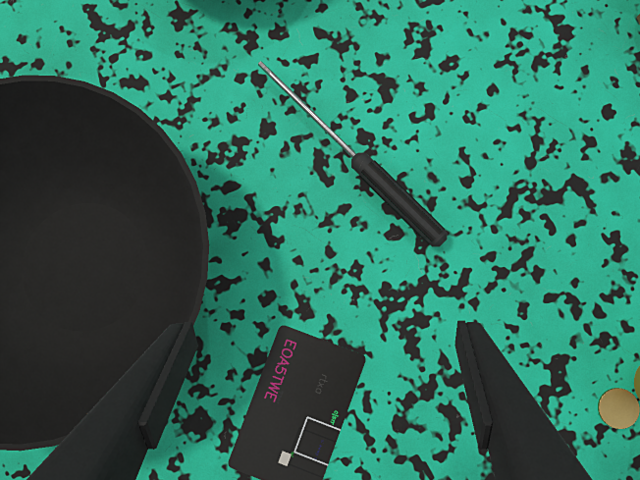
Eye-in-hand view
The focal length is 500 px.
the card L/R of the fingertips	left
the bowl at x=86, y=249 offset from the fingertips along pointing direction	0.158 m
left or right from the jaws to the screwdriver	right
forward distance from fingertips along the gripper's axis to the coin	0.101 m
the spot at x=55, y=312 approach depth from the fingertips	0.136 m
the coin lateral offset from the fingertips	0.154 m right
